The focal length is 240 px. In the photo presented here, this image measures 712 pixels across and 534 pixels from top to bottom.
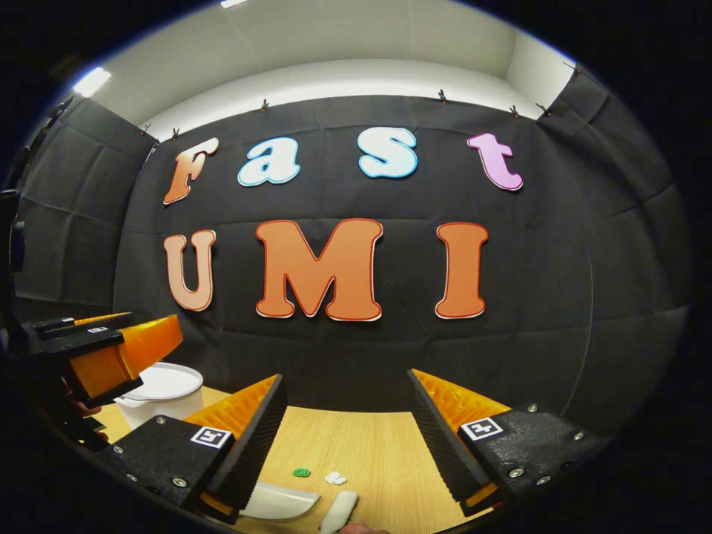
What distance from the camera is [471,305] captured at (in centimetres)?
56.6

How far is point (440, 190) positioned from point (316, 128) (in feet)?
1.598

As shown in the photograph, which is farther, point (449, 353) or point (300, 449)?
point (449, 353)

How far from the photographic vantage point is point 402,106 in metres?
0.701

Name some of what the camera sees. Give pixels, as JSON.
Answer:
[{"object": "white garbage bin", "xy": [163, 389]}, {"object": "broom handle", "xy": [340, 512]}, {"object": "dustpan", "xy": [278, 502]}]

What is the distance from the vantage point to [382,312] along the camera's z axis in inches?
22.99

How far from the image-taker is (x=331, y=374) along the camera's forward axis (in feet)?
1.934

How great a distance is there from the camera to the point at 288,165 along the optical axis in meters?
0.667

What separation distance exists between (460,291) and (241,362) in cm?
66.5

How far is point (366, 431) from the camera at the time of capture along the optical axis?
49.6 cm

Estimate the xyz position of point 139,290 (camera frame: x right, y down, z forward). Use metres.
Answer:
(-0.740, 0.086, 0.555)

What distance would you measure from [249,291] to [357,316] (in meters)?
0.311

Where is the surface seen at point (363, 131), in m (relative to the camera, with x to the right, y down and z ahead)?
(0.034, -0.515, 0.678)

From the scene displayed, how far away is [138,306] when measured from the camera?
544 mm

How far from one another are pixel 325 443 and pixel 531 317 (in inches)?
27.07

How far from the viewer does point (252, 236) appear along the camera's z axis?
2.060ft

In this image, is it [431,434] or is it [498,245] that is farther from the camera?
[498,245]

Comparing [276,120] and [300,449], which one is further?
[276,120]
